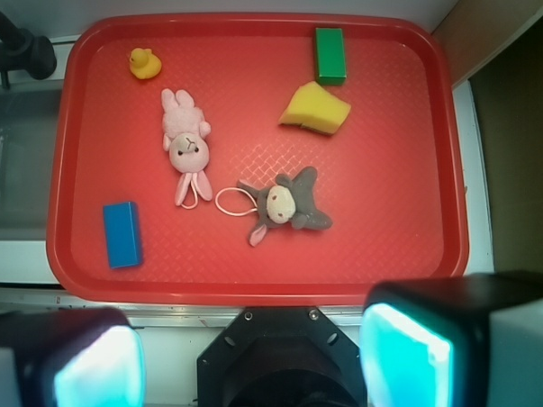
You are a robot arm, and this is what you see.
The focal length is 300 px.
| the yellow duck at pixel (144, 63) / the surface at (96, 302) distance | 25.3 centimetres |
| viewer distance to the blue block | 27.9 centimetres |
| the surface at (52, 250) camera distance | 27.5 centimetres |
| the grey plush mouse depth | 26.5 centimetres |
| yellow wedge sponge position in the image | (314, 109) |
| est. distance the surface at (289, 268) to the surface at (332, 257) | 4.5 centimetres |
